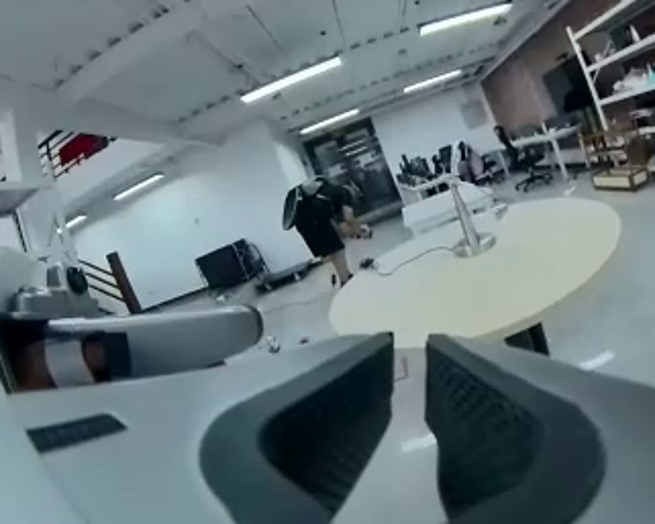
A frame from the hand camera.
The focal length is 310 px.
The point at 533,312 is how far from the camera?

0.51 m

The point at 551,9 is how far from the camera?

2.65 m

The point at 637,113 is how far from the camera?

1.91 m

The point at 174,233 is how far from the camera?

5.28 m

The point at 566,190 is how far from the camera?

3.18 m

The point at 323,151 is how far from the camera?

5.00 m

What's the range from the camera to the point at 358,149?

4.92 m

